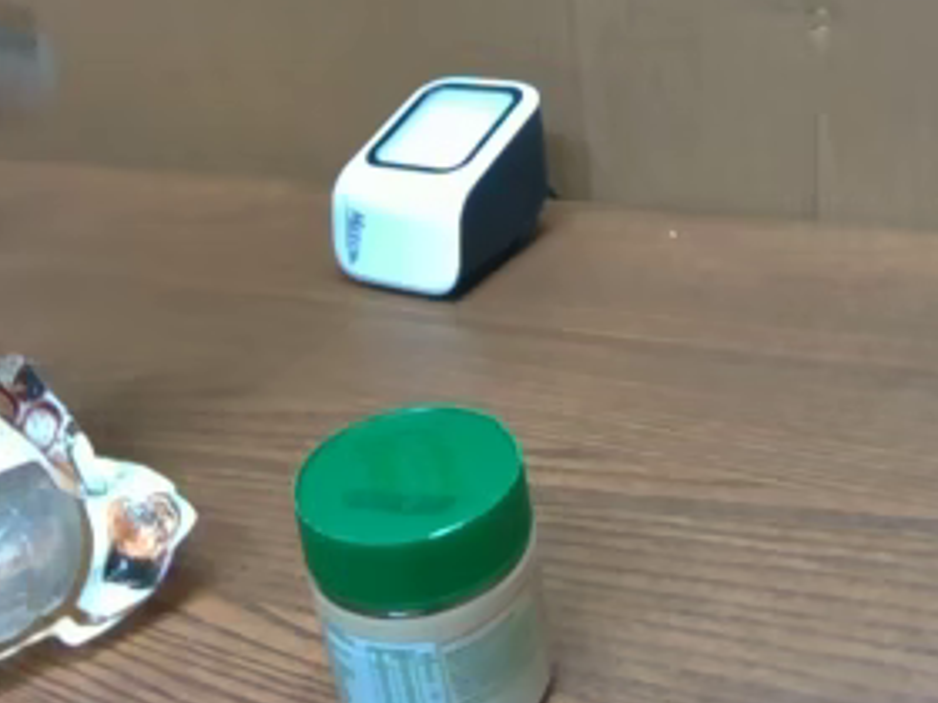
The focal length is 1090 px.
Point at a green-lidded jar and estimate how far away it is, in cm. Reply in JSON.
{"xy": [410, 483], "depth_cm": 30.5}
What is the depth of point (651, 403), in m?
0.484
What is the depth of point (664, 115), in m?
0.663
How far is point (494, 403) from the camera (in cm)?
49.8
